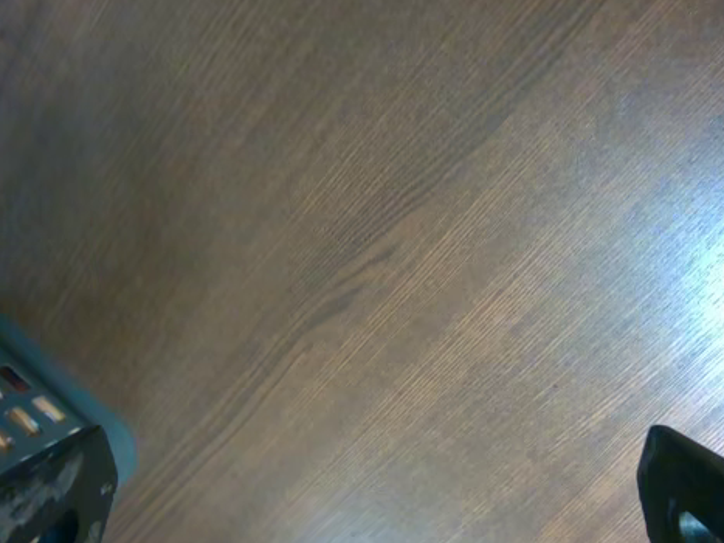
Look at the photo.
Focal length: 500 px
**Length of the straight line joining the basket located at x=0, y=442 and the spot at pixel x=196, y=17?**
31.3 cm

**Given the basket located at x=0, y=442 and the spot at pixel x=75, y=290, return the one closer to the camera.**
the basket located at x=0, y=442

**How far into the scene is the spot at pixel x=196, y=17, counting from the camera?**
35.9 cm

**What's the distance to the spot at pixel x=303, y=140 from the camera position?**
35.7 cm

